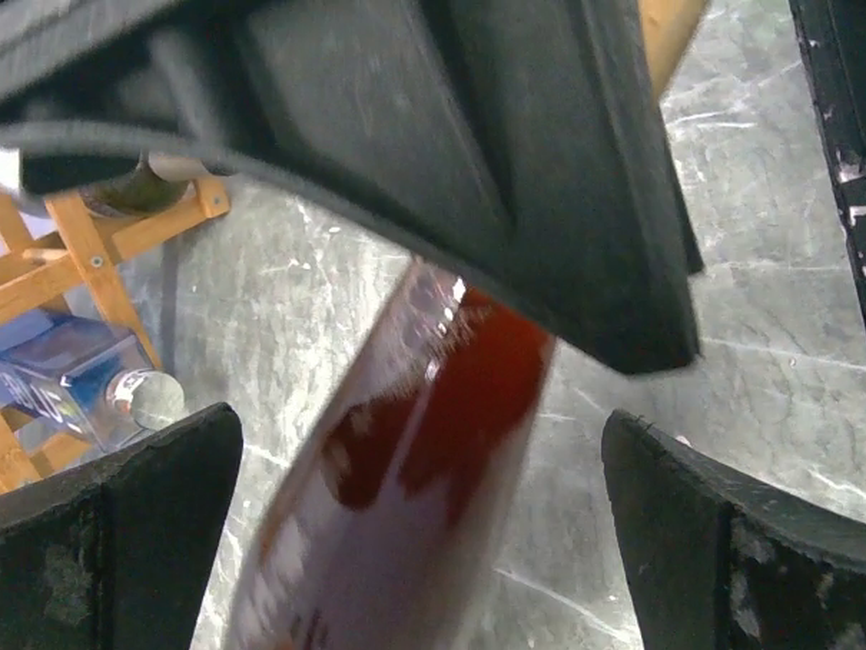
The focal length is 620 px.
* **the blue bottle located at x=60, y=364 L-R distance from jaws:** 23 cm to the left.
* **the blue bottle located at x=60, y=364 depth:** 38 cm.
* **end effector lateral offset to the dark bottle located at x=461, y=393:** 1 cm to the right.
